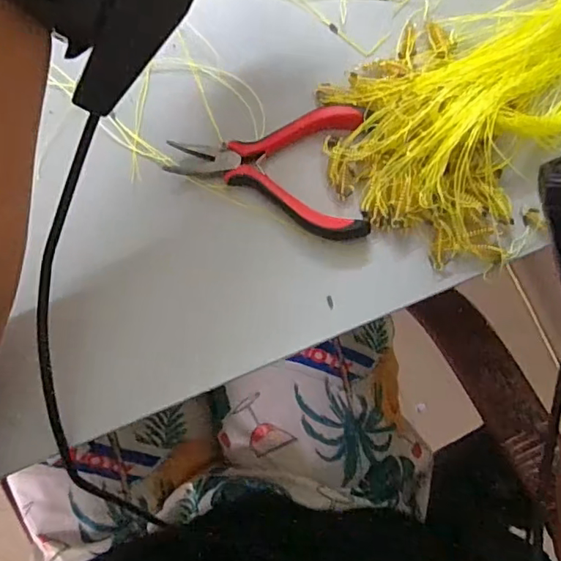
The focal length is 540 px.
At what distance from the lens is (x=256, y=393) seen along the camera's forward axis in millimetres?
509

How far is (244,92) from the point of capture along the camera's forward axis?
1.064 ft

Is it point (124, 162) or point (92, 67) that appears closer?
point (92, 67)

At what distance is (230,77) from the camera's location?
326 mm

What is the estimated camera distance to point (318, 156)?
0.313 metres

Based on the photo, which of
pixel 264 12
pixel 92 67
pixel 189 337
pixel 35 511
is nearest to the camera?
pixel 92 67

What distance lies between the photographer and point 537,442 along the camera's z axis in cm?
38.2

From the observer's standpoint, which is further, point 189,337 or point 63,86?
point 189,337

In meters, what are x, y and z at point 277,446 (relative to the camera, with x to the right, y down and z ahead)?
(-0.002, 0.151, 0.488)

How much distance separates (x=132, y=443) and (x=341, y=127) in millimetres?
345

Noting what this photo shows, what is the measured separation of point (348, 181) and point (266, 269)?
2.74 inches

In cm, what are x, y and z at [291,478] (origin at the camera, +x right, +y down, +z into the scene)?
(0.9, 17.6, 47.7)

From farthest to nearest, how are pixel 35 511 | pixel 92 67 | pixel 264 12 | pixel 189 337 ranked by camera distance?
pixel 35 511 > pixel 264 12 > pixel 189 337 > pixel 92 67

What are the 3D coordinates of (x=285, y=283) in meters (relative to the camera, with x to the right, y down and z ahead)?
(0.003, 0.001, 0.308)

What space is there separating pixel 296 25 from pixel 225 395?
342 mm

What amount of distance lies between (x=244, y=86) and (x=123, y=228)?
0.370 feet

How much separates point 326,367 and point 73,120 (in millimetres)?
318

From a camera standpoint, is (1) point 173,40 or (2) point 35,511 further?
(2) point 35,511

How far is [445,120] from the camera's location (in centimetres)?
29.4

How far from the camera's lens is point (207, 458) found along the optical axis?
0.519 metres

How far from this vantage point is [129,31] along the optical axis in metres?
0.225

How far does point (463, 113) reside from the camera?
0.291 meters

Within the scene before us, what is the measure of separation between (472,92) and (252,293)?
164 millimetres
